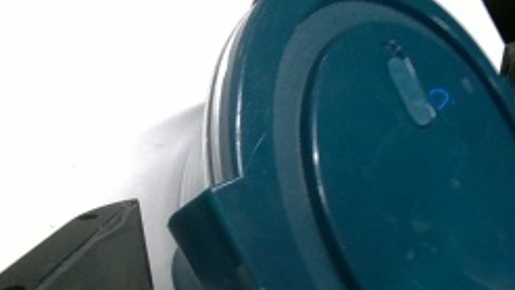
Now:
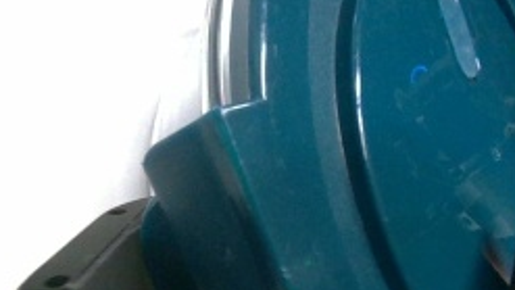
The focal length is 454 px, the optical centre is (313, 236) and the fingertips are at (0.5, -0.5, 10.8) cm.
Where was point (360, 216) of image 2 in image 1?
[325, 247]
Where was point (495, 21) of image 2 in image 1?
[451, 69]
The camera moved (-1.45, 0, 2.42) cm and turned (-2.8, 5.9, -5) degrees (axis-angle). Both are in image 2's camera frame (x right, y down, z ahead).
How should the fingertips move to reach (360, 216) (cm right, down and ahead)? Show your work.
Match in image 1: (325, 247)
Lens distortion: small
With the camera's turn undone = (325, 247) rotated by (2.8, -5.9, 5) degrees = (278, 224)
Parallax in x = 278 - 360 = -82 px
Pixels from centre = 278 - 313 = -35 px
Depth = (focal length · move right - pixels from centre · move ahead) / parallax = (454 · (-1.45) - (-35) · 2.42) / (-82) = (-658.3 - (-84.7)) / (-82) = -573.6 / (-82) = 7.0 cm
Right of the camera = (x - centre x) · depth / focal length = (360 - 313) · 7.0 / 454 = 0.7 cm
Down from the camera = (y - centre y) · depth / focal length = (216 - 236) · 7.0 / 454 = -0.3 cm
From the fingertips = (right, down, depth) - fingertips = (0.7, -0.3, 7.0) - (0.5, -0.5, 10.8) = (0.2, 0.2, -3.8) cm
Between the fingers? maybe
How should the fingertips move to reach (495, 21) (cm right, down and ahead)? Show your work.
Match in image 1: (451, 69)
Lens distortion: small
With the camera's turn undone = (451, 69) rotated by (2.8, -5.9, 5) degrees = (418, 59)
Parallax in x = 418 - 495 = -77 px
Pixels from centre = 418 - 313 = 105 px
Depth = (focal length · move right - pixels from centre · move ahead) / parallax = (454 · (-1.45) - 105 · 2.42) / (-77) = (-658.3 - 254.1) / (-77) = -912.4 / (-77) = 11.8 cm
Right of the camera = (x - centre x) · depth / focal length = (495 - 313) · 11.8 / 454 = 4.7 cm
Down from the camera = (y - centre y) · depth / focal length = (21 - 236) · 11.8 / 454 = -5.6 cm
From the fingertips = (right, down, depth) - fingertips = (4.7, -5.6, 11.8) - (0.5, -0.5, 10.8) = (4.2, -5.1, 1.0) cm
Between the fingers? no
